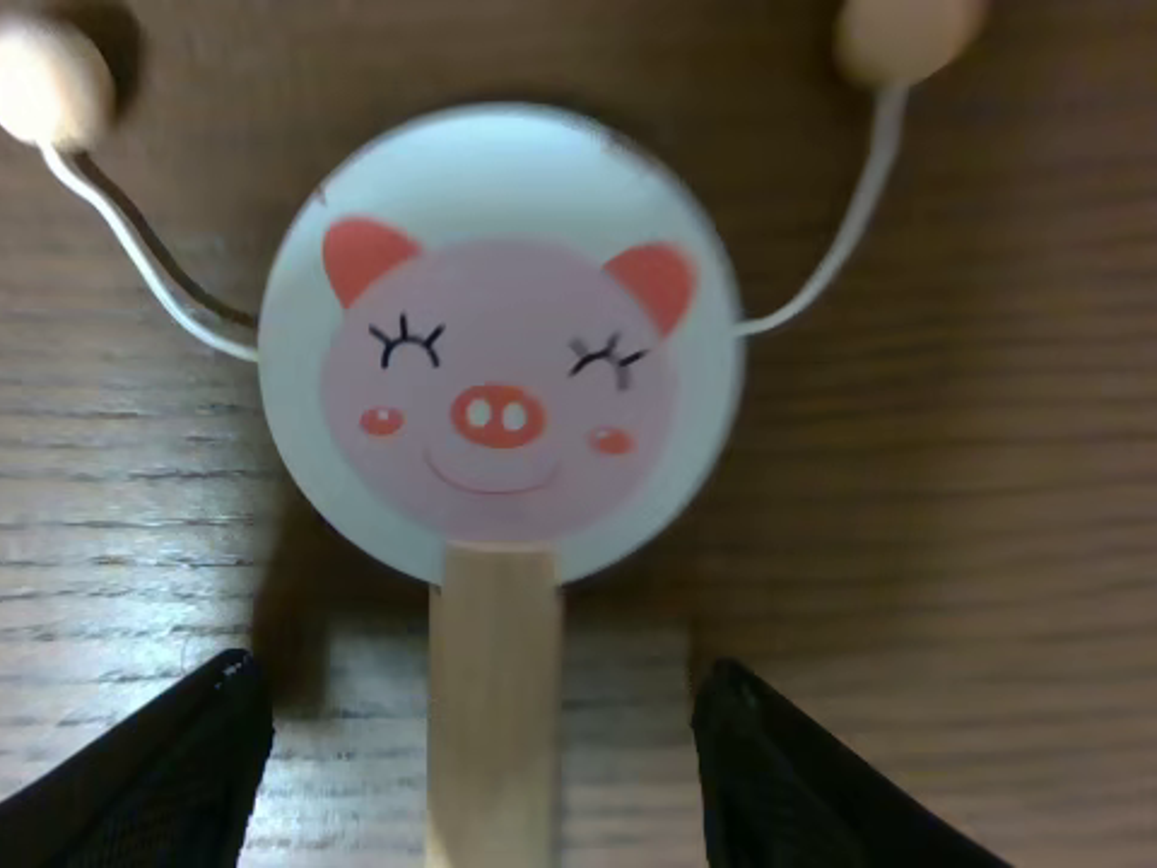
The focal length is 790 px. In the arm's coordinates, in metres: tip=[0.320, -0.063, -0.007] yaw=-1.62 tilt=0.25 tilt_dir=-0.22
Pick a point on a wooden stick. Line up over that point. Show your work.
Wooden stick: pixel (497, 616)
Spot straight below the gripper: (475, 718)
Error right in the picture ≈ 0.001 m
Error up in the picture ≈ 0.016 m
Picture right, in the arm's axes = (cos(yaw), sin(yaw)) = (cos(-1.62), sin(-1.62)) = (-0.049, -0.999)
Picture up, in the arm's axes = (-sin(yaw), cos(yaw)) = (0.999, -0.049)
Move = error right × picture right + error up × picture up = 0.001 × (-0.049, -0.999) + 0.016 × (0.999, -0.049) = (0.016, -0.002) m
Goal = tip + move = (0.320, -0.063) + (0.016, -0.002) = (0.336, -0.065) m
Distance to move = √(0.016² + (-0.002)²) = 0.016 m
Lined up already (within 0.02 m)? 0.016 < 0.02, so yes
